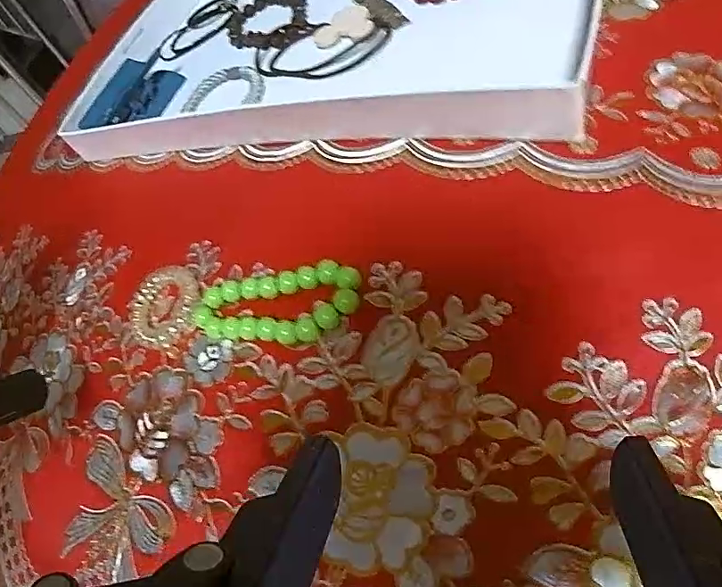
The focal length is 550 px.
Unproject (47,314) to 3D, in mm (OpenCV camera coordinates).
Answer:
(-194, 11, 298)

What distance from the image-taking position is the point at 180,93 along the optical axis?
0.341 m

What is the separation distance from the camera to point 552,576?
143 mm

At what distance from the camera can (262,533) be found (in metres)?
0.088

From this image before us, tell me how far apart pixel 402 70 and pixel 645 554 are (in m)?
0.248

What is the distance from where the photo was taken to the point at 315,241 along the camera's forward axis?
23.7 centimetres

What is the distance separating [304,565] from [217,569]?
2.1cm

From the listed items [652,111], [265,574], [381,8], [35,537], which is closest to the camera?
[265,574]

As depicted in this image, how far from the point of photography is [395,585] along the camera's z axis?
0.526 feet

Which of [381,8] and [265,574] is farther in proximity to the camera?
[381,8]

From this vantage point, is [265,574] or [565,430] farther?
[565,430]

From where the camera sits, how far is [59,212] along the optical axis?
0.346 m

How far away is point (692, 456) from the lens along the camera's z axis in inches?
5.57

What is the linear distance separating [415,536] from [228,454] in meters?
0.082

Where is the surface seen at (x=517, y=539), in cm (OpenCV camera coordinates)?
(4.6, 7.6, 15.3)

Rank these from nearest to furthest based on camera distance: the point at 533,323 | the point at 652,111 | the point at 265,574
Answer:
the point at 265,574 → the point at 533,323 → the point at 652,111

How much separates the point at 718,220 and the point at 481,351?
103 mm

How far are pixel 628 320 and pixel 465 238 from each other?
70mm

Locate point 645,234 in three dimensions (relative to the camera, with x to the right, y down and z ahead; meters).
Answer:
(0.103, -0.022, 0.181)

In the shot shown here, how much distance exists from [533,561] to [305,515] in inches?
3.49

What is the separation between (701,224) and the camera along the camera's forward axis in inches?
6.82

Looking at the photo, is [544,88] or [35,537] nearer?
[544,88]

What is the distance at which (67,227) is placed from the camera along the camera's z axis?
1.087 feet
